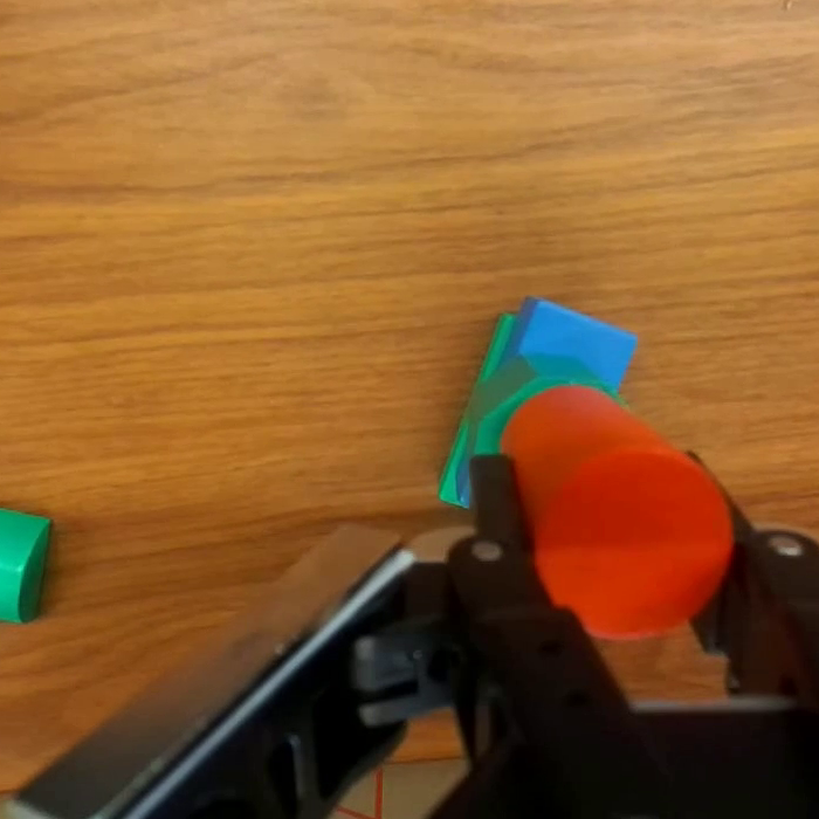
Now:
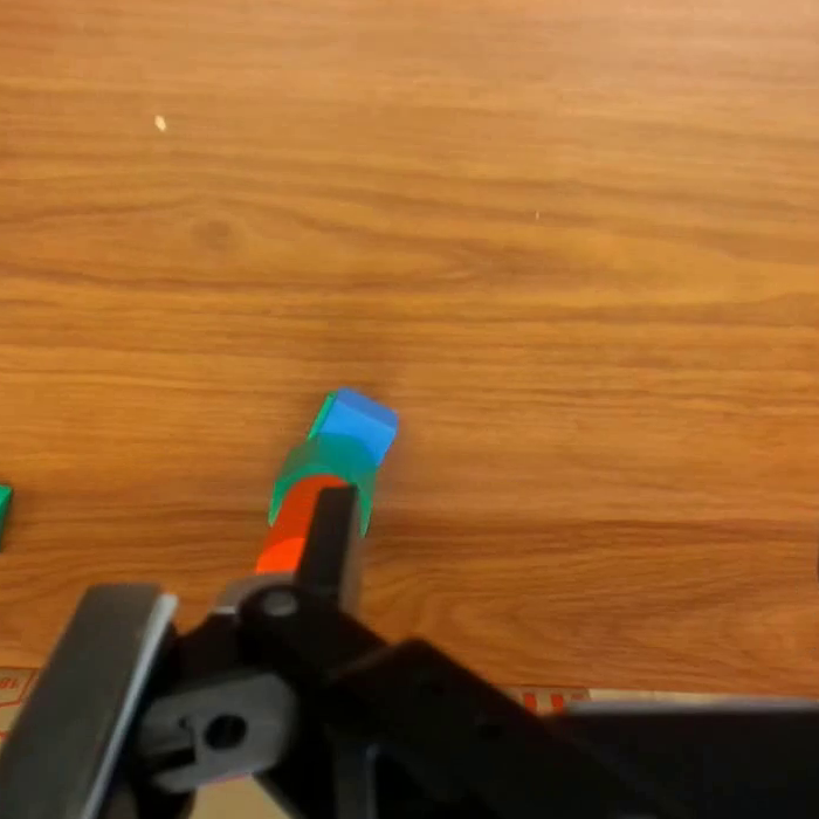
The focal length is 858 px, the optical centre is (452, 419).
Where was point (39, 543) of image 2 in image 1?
[96, 596]
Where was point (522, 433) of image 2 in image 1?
[791, 345]
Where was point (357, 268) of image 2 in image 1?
[525, 121]
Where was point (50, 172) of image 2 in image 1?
[65, 35]
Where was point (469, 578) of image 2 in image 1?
hidden
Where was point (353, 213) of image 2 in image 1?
[513, 37]
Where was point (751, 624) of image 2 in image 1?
out of view
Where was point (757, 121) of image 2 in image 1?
out of view
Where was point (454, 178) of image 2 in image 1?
out of view
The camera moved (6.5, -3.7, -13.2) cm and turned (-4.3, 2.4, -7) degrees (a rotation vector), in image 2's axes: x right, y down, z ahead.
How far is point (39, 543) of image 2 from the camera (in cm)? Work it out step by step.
In image 1: (96, 596)
Lens distortion: small
With the camera's turn undone = (96, 596) rotated by (4.3, -2.4, 7) degrees = (42, 486)
Disparity in y = 486 − 543 = -57 px
Pixels from centre = 486 − 419 = 67 px
Depth = (focal length × move down − pixels from centre × move ahead) / disparity = (858 × (-3.7) − 67 × (-13.2)) / (-57) = (-3174.6 − (-884.4)) / (-57) = -2290.2 / (-57) = 40.2 cm
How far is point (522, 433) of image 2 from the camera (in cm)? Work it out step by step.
In image 1: (791, 345)
Lens distortion: small
With the camera's turn undone = (791, 345) rotated by (4.3, -2.4, 7) degrees = (763, 321)
Disparity in x = 763 − 522 = 241 px
Pixels from centre = 763 − 452 = 311 px
Depth = (focal length × move right − pixels from centre × move ahead) / disparity = (858 × 6.5 − 311 × (-13.2)) / 241 = (5577 − (-4105.2)) / 241 = 9682.2 / 241 = 40.2 cm
